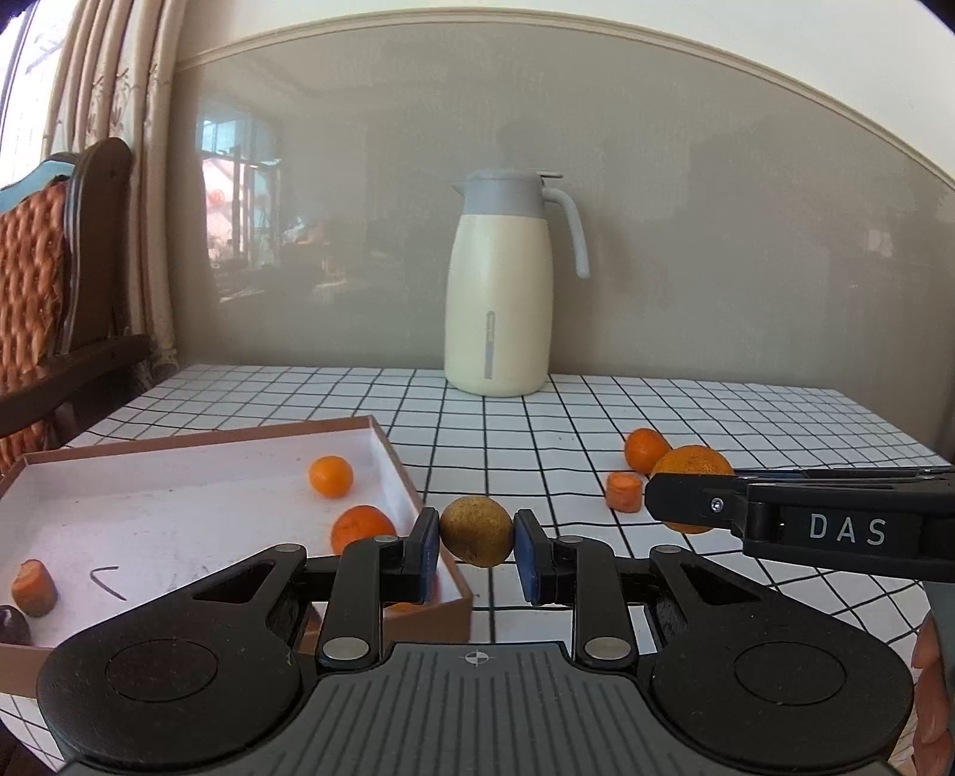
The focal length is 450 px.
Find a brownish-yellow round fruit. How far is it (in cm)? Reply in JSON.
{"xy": [478, 530], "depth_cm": 13.8}
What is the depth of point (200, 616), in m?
0.06
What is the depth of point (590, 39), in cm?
47.9
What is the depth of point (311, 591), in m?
0.09
